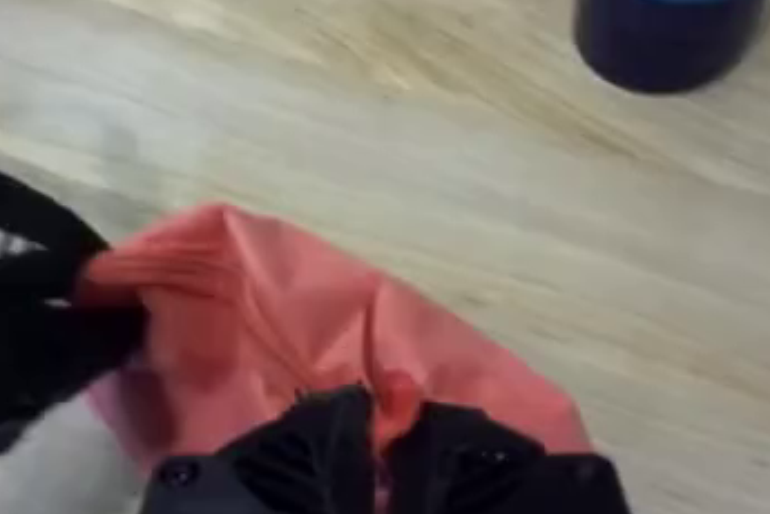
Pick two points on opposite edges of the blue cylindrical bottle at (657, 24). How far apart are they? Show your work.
Actual size: about 6.9 cm
Endpoints: (576, 24), (757, 24)
Size in pixels = 757 - 576 = 181 px
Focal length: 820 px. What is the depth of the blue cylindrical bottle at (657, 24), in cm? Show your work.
Distance = focal length * actual size / size in pixels = 820 * 6.9 / 181 = 31.3 cm
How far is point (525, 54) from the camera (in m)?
0.360
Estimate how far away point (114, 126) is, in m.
0.380
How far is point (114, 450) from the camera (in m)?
0.331
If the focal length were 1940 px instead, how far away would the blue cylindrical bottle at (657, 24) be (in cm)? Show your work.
Distance = focal length * actual size / size in pixels = 1940 * 6.9 / 181 = 74.0 cm
